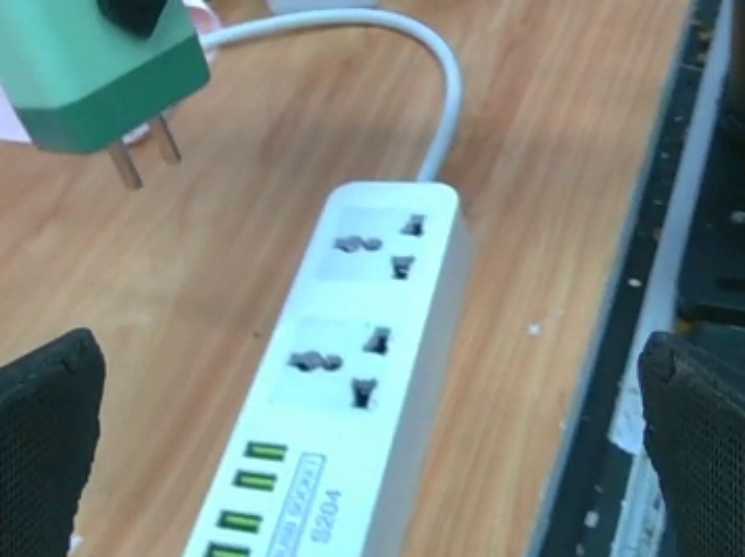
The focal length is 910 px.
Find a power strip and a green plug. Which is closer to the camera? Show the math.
Power strip: at (295, 545), depth: about 23.3 cm
Green plug: at (90, 76), depth: about 19.2 cm
Compare the depths: 19.2 < 23.3
Answer: green plug
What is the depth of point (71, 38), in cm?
18.8
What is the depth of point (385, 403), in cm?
25.9
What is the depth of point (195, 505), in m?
0.28
